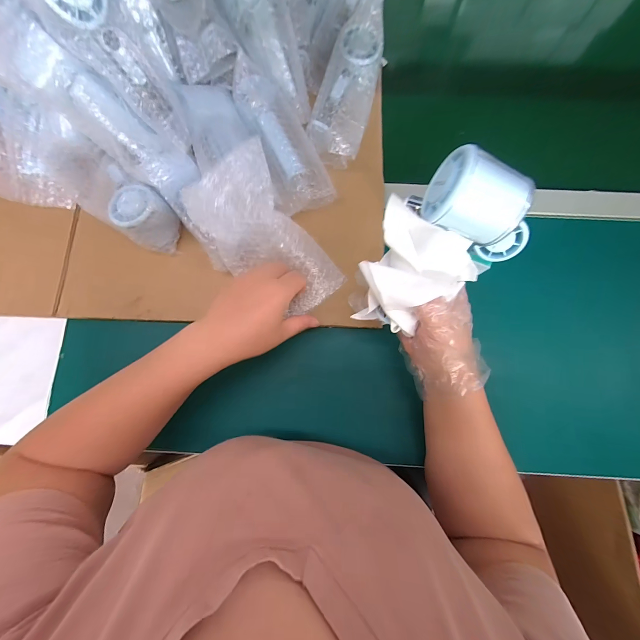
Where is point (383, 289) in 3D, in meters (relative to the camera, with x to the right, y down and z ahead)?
(0.053, -0.025, 0.234)

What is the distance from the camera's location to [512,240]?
334 mm

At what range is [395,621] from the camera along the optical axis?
16.7 centimetres

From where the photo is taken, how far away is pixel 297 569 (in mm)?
184

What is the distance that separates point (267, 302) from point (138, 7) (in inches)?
14.34

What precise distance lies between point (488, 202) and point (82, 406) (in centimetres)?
38.9

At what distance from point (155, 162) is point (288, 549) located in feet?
1.33

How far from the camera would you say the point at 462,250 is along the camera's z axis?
0.23 meters

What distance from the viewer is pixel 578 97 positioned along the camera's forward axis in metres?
0.67

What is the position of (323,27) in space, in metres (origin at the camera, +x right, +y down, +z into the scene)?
(0.006, -0.423, 0.408)

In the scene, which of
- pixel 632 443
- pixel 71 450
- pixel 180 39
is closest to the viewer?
pixel 71 450

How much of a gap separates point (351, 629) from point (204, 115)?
51.0 cm

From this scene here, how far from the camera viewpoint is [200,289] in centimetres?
37.1

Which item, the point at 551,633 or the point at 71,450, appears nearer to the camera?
the point at 551,633

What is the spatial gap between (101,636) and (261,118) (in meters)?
0.47

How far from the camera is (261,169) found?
30.8 centimetres

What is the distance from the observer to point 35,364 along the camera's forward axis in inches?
14.90

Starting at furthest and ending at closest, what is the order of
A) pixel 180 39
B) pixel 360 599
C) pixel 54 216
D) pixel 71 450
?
pixel 54 216
pixel 180 39
pixel 71 450
pixel 360 599

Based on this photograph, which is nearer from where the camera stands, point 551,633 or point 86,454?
point 551,633

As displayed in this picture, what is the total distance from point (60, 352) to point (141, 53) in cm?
38.1

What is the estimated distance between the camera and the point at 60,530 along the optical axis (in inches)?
8.02

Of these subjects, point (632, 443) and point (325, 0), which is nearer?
point (325, 0)

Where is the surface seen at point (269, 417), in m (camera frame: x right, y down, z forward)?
(-0.073, 0.140, 0.406)
